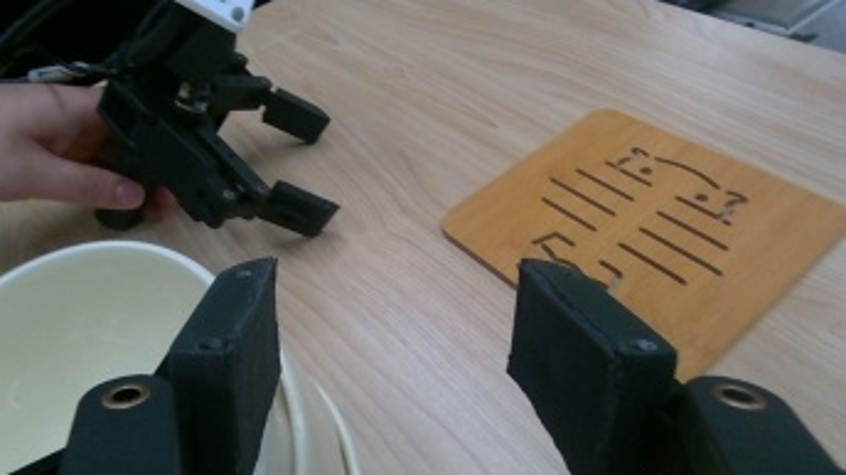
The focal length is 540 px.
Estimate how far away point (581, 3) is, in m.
0.42
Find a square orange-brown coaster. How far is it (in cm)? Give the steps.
Location: (689, 230)
Opposite edges: (526, 160), (775, 300)
Size in pixels = √((775 − 526)² + (300 − 160)²) = 286 px
Actual size ≈ 13.7 cm
Depth = focal length × actual size ÷ size in pixels = 540 × 13.7 ÷ 286 = 25.9 cm
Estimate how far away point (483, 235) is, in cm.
28.0
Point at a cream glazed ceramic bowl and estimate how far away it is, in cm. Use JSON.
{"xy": [72, 323], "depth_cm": 15.9}
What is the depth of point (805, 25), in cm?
139.0
